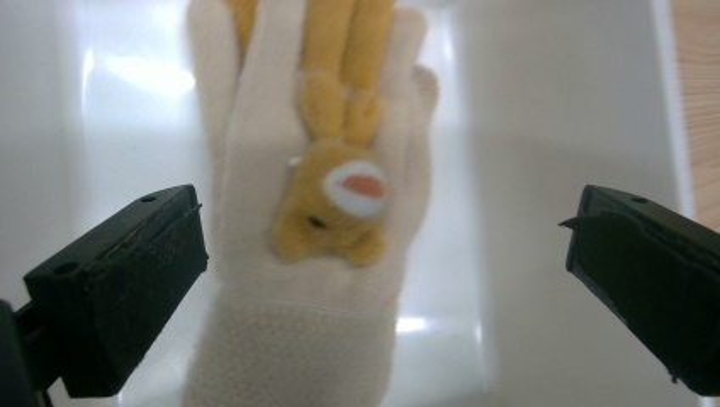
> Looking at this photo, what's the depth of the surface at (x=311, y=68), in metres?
Maybe 0.154 metres.
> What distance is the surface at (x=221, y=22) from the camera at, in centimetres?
It's roughly 16.1 centimetres from the lens.
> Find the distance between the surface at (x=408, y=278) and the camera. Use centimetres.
Somewhere near 19.1 centimetres.
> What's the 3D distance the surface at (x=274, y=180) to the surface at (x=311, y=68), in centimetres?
Somewhere around 5.0 centimetres.
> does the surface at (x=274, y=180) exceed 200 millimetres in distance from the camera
No.
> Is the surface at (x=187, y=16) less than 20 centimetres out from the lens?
Yes.
